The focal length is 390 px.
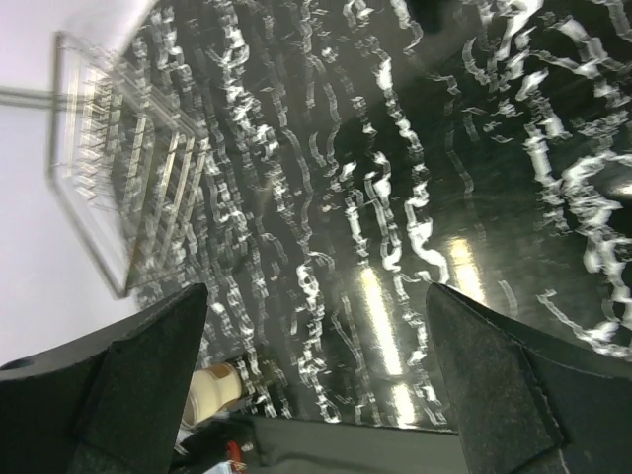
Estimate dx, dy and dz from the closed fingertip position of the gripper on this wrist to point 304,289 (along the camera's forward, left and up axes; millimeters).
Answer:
(344, 18, -42)

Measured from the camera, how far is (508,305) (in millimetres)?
330

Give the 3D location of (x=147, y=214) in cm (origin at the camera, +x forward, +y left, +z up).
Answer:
(74.8, 33.4, 5.1)

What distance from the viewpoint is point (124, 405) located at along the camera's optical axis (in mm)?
86

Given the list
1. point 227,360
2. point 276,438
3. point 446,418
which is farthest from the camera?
point 227,360

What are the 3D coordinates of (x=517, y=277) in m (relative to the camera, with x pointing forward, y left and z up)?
(0.322, -0.166, -0.031)

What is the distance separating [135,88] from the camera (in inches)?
28.06

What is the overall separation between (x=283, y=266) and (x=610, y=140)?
367 millimetres

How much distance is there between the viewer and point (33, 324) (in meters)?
0.763

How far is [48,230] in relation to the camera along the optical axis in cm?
81.7

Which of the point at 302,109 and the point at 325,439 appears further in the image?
the point at 325,439

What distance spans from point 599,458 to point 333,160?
0.396 meters

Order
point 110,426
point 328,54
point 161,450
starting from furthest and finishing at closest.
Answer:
1. point 328,54
2. point 161,450
3. point 110,426

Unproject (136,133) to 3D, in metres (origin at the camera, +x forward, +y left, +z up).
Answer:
(0.735, 0.351, 0.206)

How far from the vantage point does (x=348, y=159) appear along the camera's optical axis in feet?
1.387

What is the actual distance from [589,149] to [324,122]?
258 millimetres

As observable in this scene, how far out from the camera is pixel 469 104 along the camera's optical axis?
330mm

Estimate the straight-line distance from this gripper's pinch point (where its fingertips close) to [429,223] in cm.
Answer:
24.7

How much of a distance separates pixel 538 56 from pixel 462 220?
5.50 inches

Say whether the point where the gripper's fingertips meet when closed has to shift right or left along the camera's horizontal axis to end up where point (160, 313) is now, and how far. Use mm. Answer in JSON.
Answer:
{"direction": "left", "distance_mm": 43}

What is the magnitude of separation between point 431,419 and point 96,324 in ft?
2.468

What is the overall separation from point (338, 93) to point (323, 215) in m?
0.137

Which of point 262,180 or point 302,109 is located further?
point 262,180

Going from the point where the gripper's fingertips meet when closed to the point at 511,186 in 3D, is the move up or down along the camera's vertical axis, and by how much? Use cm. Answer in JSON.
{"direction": "up", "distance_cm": 6.5}

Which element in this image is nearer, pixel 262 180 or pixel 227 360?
pixel 262 180

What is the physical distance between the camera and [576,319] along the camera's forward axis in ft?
0.974

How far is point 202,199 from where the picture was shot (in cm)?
62.3
